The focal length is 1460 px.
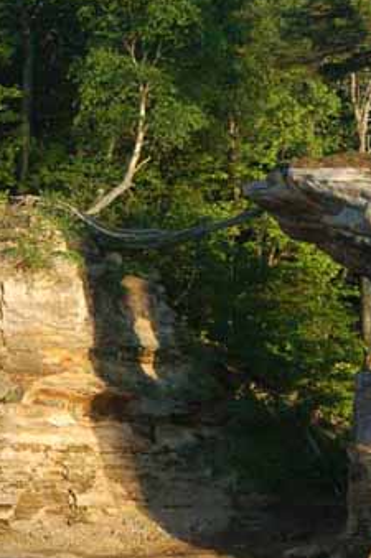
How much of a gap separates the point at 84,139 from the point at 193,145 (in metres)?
3.08

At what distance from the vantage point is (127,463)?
29.4 m

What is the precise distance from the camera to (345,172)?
26.0 metres

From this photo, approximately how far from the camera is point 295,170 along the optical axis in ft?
86.2

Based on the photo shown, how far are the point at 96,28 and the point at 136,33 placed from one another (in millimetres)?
1664

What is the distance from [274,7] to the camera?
3468 centimetres

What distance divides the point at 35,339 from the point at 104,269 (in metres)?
2.67

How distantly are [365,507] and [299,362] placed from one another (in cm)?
567

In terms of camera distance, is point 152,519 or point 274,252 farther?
point 274,252

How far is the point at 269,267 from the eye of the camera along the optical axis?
32671 millimetres

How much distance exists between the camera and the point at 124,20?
110 ft

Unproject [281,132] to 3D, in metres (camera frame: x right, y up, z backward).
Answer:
(2.28, 3.49, -34.62)

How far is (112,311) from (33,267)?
2.13 meters

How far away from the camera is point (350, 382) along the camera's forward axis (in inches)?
1239

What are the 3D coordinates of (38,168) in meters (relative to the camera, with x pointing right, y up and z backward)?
(-3.58, 2.69, -35.57)

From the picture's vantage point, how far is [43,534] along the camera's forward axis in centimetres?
2749

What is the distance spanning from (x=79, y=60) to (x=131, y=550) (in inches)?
479

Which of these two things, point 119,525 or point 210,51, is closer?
point 119,525

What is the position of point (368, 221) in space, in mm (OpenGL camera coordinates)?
(3234, 1019, -25793)

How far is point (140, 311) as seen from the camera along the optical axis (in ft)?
102
